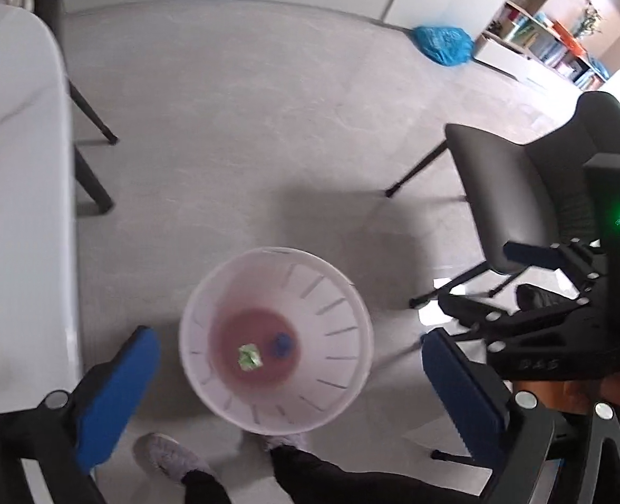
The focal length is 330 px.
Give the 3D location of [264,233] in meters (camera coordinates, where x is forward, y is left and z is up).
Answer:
(1.012, 0.143, 0.057)

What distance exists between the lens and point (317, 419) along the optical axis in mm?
386

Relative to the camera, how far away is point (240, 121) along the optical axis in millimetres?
1137

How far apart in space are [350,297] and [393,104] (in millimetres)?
1291

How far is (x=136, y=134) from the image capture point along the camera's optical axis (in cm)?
100.4

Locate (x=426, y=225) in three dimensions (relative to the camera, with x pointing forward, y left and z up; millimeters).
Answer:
(1210, -457, 102)

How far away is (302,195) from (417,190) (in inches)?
19.47

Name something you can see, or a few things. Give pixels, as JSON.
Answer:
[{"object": "counter", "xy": [12, 197]}, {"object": "white bin", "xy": [212, 392]}]

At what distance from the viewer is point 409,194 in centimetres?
123.6

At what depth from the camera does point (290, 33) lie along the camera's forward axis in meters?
1.424

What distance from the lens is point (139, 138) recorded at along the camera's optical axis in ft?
3.287

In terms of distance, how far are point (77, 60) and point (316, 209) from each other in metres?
1.345

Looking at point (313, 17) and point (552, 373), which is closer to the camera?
point (552, 373)

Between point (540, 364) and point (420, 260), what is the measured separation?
41.94 inches

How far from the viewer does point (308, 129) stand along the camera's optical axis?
3.964 ft

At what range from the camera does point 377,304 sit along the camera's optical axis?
1.039 meters

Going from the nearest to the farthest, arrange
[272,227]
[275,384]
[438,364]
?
[438,364]
[275,384]
[272,227]

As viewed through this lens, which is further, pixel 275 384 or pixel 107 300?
pixel 107 300
